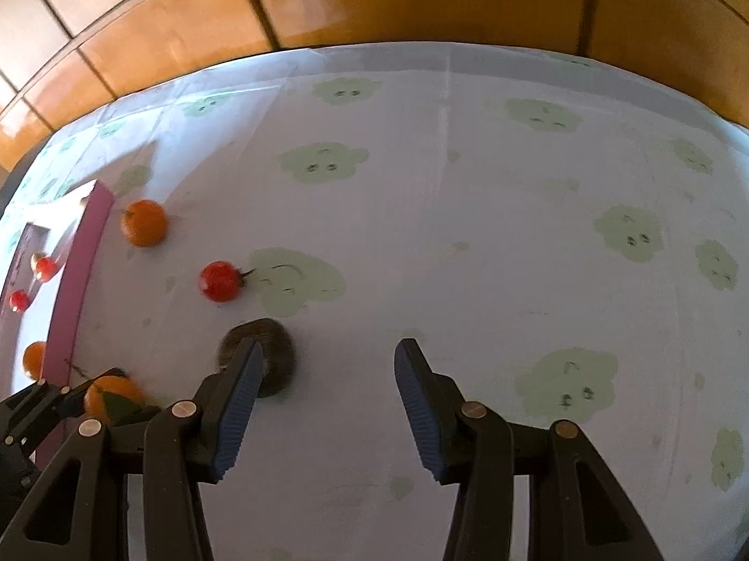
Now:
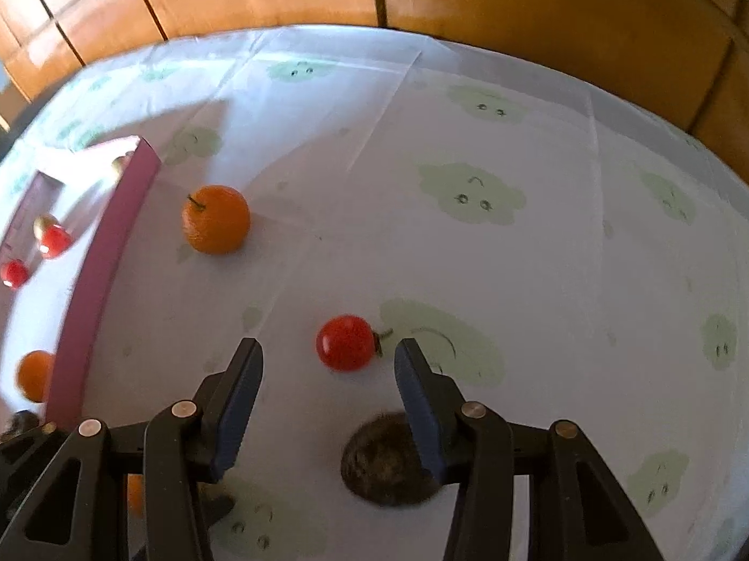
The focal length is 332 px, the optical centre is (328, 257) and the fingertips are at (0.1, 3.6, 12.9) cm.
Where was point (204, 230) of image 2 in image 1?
[133, 229]
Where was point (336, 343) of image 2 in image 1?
[211, 282]
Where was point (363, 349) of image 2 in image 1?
[229, 282]
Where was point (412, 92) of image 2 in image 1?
[284, 99]
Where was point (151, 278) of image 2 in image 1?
[111, 275]
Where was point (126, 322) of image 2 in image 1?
[96, 308]
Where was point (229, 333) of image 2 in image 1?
[157, 296]
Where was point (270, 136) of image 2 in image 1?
[183, 160]
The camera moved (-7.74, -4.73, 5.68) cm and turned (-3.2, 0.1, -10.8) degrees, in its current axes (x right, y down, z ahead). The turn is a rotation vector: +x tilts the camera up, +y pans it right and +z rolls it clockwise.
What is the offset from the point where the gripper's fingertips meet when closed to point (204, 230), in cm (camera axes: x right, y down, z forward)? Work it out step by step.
Same point in image 1: (133, 229)
Lens distortion: too large to triangulate
Estimated depth ≈ 16.2 cm
Right of the camera ≈ -6.4 cm
Down from the camera ≈ -1.4 cm
From the fingertips = (right, down, depth) - fingertips = (-6.4, -1.4, 16.2) - (0.1, 3.6, 12.9) = (-6.5, -5.0, 3.3) cm
Between the fingers? no
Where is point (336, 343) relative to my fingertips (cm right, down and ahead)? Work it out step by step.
Same point in image 1: (211, 282)
Lens distortion: too large to triangulate
Estimated depth ≈ 13.7 cm
Right of the camera ≈ 0.4 cm
Down from the camera ≈ 3.7 cm
From the fingertips = (right, down, depth) - fingertips = (0.4, 3.7, 13.7) - (0.1, 3.6, 12.9) = (0.3, 0.1, 0.8) cm
Between the fingers? maybe
